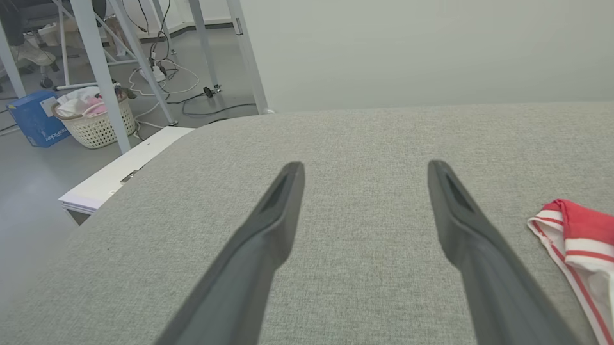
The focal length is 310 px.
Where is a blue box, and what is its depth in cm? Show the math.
Location: (44, 129)
Edges: (29, 95), (51, 145)
Size in the image = √((51 - 29)² + (145 - 95)²) = 55 px
Real size ≈ 22.2 cm
Distance from the camera = focal length × real size / size in the image = 310 × 22.2 / 55 = 125.1 cm
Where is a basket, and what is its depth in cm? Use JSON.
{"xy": [89, 129], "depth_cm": 118.6}
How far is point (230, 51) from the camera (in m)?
2.241
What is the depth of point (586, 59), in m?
0.583
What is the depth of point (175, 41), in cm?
275.4
